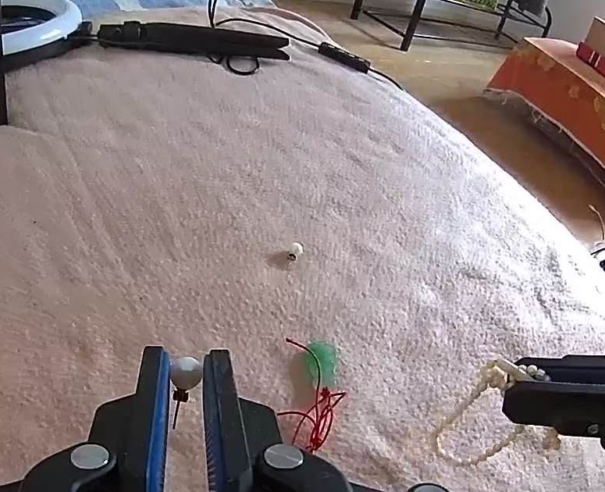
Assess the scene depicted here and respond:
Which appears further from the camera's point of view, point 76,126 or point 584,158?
point 584,158

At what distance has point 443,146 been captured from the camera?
48.8 centimetres

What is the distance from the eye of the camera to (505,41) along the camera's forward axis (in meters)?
2.721

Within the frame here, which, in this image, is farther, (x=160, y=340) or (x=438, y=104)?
(x=438, y=104)

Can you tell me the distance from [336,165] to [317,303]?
152 millimetres

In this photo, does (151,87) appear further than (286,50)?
No

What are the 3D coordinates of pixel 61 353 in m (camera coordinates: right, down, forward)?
(-0.113, 0.052, 0.204)

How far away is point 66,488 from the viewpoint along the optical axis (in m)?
0.064

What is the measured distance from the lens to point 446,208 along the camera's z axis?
0.402 metres

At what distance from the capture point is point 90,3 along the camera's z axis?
572mm

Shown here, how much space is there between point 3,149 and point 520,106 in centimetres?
175.4

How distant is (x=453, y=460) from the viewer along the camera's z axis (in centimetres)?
23.4

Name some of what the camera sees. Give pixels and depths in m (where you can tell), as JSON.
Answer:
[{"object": "red cord", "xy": [318, 365]}, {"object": "pearl earring", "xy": [185, 373], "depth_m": 0.121}]

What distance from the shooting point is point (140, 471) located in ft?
0.243

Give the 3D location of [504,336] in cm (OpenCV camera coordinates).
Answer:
(14.4, 6.1, 31.3)

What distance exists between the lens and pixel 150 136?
352mm

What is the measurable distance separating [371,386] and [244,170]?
0.182m

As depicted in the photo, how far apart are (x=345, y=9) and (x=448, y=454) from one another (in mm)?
2176
